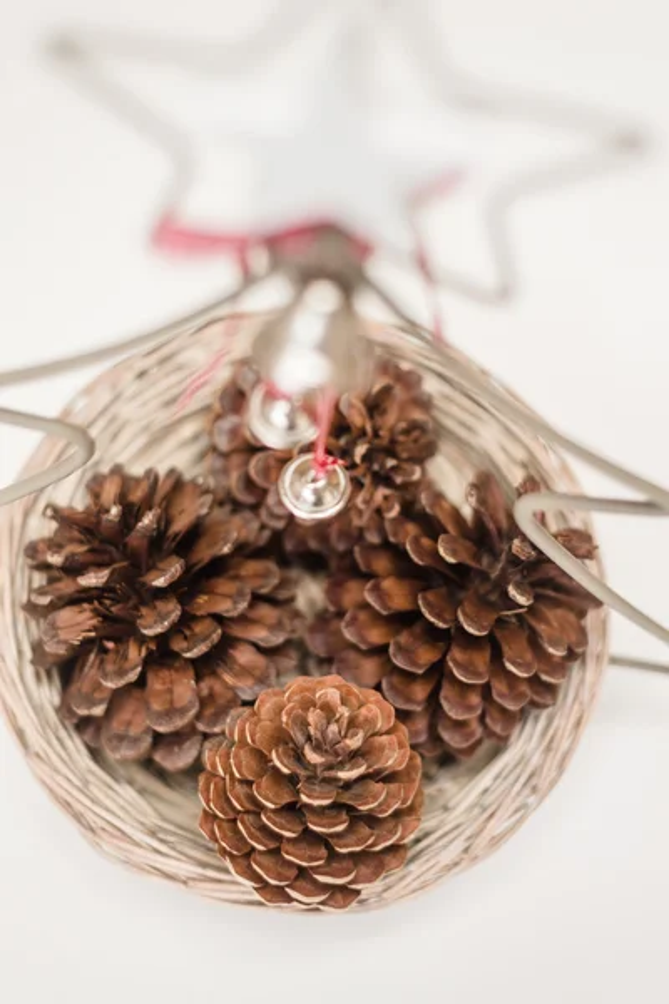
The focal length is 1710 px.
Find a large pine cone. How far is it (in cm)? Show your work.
Pixel: (158, 614)
Opposite edges: (134, 477), (181, 768)
Size in pixels = √((181 − 134)² + (768 − 477)²) = 295 px
True size ≈ 8.0 cm
Depth = focal length × true size / size in pixels = 1710 × 8.0 / 295 = 46.4 cm
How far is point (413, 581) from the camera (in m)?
0.471
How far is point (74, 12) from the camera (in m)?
0.540
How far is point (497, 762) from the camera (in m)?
0.472
